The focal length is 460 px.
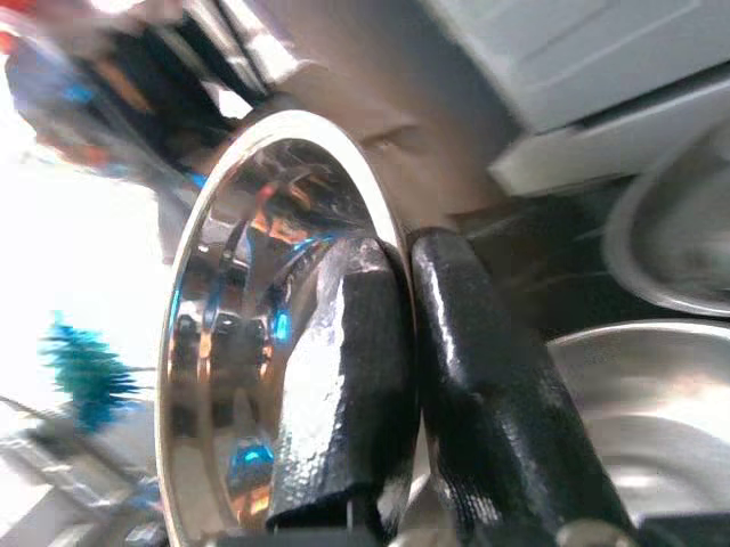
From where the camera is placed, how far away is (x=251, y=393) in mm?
183

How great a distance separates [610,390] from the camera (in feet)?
0.669

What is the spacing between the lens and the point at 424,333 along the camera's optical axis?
0.221 ft

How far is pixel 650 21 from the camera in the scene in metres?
0.313

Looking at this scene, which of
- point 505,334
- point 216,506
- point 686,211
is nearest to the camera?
point 505,334

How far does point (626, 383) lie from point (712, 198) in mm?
114

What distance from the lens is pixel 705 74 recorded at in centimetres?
30.7

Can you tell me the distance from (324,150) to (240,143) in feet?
0.155

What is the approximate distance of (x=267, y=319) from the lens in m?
0.186

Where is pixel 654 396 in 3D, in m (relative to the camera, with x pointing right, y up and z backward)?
(0.128, -0.059, -0.195)

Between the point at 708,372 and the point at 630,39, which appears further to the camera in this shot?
the point at 630,39

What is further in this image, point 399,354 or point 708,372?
point 708,372

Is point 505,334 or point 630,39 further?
point 630,39

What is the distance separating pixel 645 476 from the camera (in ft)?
0.610

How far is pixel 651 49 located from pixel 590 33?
1.89 inches

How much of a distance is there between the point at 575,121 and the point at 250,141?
1.198ft

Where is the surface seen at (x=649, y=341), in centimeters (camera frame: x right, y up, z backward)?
(12.5, -3.4, -19.4)

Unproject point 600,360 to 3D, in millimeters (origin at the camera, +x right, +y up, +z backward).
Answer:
(108, -45, -203)

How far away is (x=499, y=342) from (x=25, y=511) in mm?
622

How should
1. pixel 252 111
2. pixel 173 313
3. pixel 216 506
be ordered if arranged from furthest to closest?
1. pixel 252 111
2. pixel 173 313
3. pixel 216 506

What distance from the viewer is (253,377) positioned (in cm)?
18.5

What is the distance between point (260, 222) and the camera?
0.175 metres

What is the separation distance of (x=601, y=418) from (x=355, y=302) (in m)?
0.190
